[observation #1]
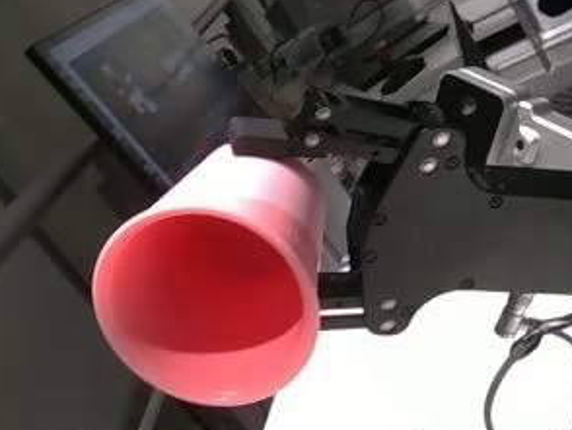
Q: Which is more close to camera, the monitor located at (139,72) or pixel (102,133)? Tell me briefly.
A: I'd say pixel (102,133).
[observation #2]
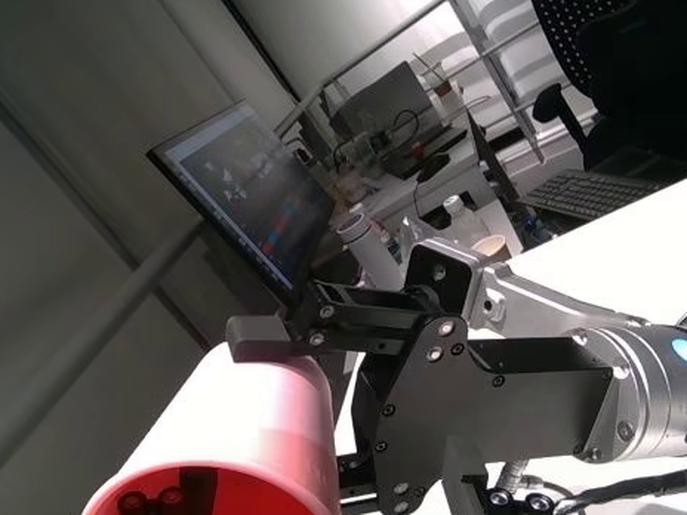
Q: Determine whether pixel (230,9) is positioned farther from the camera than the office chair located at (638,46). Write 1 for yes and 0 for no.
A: 1
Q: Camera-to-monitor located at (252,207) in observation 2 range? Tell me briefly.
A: 118 cm from the camera.
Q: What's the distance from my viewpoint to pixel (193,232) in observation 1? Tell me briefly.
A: Approximately 27 cm.
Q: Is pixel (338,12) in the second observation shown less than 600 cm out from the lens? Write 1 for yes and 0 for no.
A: 1
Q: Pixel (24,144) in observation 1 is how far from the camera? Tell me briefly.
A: Roughly 151 cm from the viewpoint.
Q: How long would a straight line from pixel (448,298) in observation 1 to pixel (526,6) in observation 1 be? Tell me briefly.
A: Close to 255 cm.
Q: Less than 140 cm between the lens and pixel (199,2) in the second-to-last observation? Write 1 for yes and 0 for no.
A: 0
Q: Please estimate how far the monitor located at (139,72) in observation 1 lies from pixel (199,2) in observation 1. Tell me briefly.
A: About 168 cm, straight-line.
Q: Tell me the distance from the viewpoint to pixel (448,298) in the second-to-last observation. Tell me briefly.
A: 68 cm or so.
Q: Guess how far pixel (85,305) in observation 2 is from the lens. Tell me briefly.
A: Looks like 118 cm.
